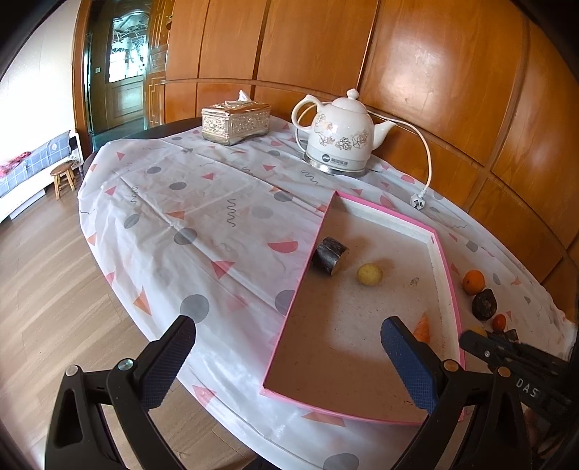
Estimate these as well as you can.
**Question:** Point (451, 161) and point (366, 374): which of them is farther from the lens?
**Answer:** point (451, 161)

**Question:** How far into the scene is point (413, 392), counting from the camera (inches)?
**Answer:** 2.6

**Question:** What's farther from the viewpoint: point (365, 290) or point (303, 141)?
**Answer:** point (303, 141)

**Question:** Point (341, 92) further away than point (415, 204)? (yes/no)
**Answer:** yes

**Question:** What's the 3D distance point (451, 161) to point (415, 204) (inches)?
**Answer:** 7.0

